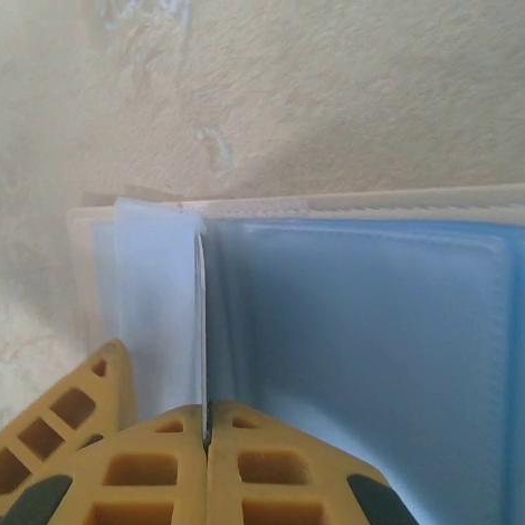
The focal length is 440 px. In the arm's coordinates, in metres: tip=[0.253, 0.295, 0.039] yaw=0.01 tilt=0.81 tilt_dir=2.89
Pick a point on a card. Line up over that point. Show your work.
Card: pixel (197, 323)
Where the gripper would land: (286, 378)
Gap right in the picture ~ -0.031 m
Gap up in the picture ~ 0.006 m
Picture right, in the arm's axes = (cos(yaw), sin(yaw)) = (cos(0.01), sin(0.01)) = (1.000, 0.010)
Picture up, in the arm's axes = (-sin(yaw), cos(yaw)) = (-0.010, 1.000)
Move = gap right * picture right + gap up * picture up = -0.031 * (1.000, 0.010) + 0.006 * (-0.010, 1.000) = (-0.031, 0.006) m
Target = tip + move = (0.253, 0.295) + (-0.031, 0.006) = (0.222, 0.301) m
Length of the move = sqrt((-0.031)**2 + 0.006**2) = 0.032 m
Lined up before the move (within 0.02 m)? 0.032 >= 0.02, so no
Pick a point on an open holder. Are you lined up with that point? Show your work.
Open holder: pixel (378, 335)
Where the gripper would land: (286, 378)
Gap right in the picture ~ 0.022 m
Gap up in the picture ~ 0.019 m
Picture right, in the arm's axes = (cos(yaw), sin(yaw)) = (cos(0.01), sin(0.01)) = (1.000, 0.010)
Picture up, in the arm's axes = (-sin(yaw), cos(yaw)) = (-0.010, 1.000)
Move = gap right * picture right + gap up * picture up = 0.022 * (1.000, 0.010) + 0.019 * (-0.010, 1.000) = (0.022, 0.019) m
Target = tip + move = (0.253, 0.295) + (0.022, 0.019) = (0.275, 0.314) m
Length of the move = sqrt(0.022**2 + 0.019**2) = 0.029 m
Lined up (within 0.02 m)? 0.029 >= 0.02, so no
